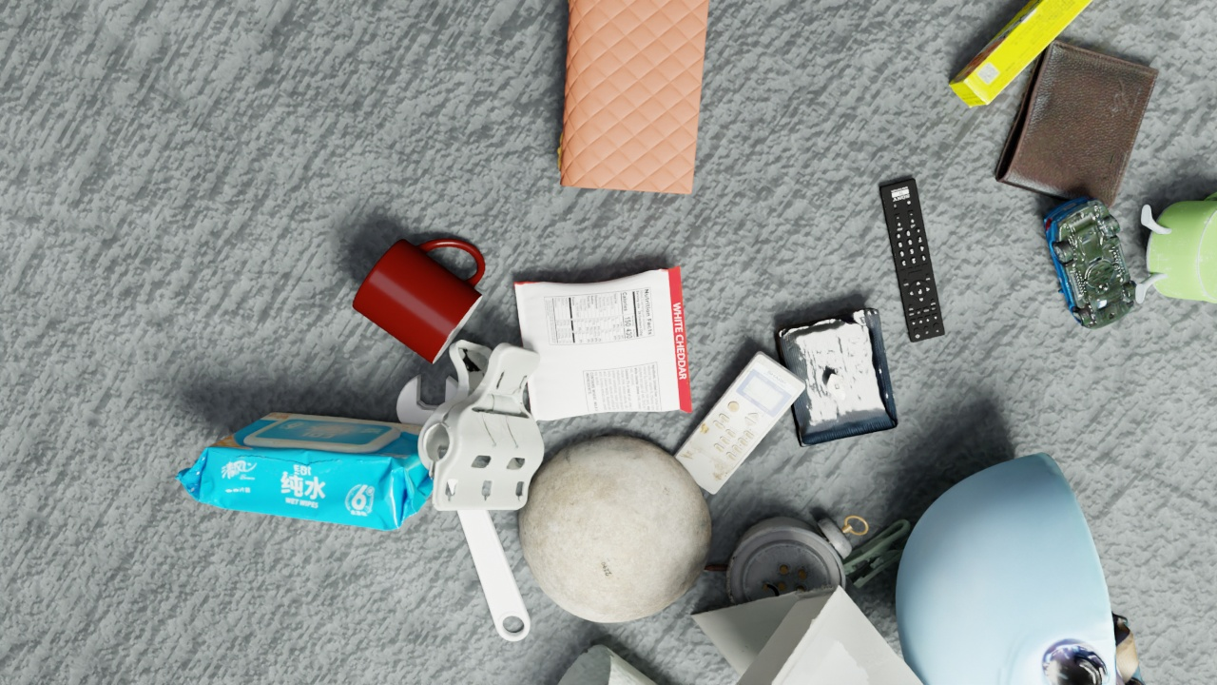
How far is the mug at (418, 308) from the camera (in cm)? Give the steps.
Opposite edges: (463, 240), (394, 337)
Physical size ≈ 10.2 cm
Size in pixels = √((463 - 394)² + (337 - 240)²) = 119 px
Focal length ≈ 870 px
Distance = focal length × physical size / size in pixels = 870 × 10.2 / 119 = 74.6 cm
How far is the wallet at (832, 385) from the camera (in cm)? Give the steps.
Opposite edges: (824, 319), (851, 437)
Physical size ≈ 10.6 cm
Size in pixels = √((851 - 824)² + (437 - 319)²) = 121 px
Distance = focal length × physical size / size in pixels = 870 × 10.6 / 121 = 76.2 cm
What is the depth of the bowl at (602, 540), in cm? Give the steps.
Opposite edges: (517, 528), (710, 528)
Physical size ≈ 17.1 cm
Size in pixels = 710 - 517 = 193 px
Distance = focal length × physical size / size in pixels = 870 × 17.1 / 193 = 77.1 cm
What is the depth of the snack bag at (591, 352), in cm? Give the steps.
Opposite edges: (524, 347), (686, 331)
Physical size ≈ 14.2 cm
Size in pixels = √((686 - 524)² + (347 - 331)²) = 163 px
Distance = focal length × physical size / size in pixels = 870 × 14.2 / 163 = 75.8 cm
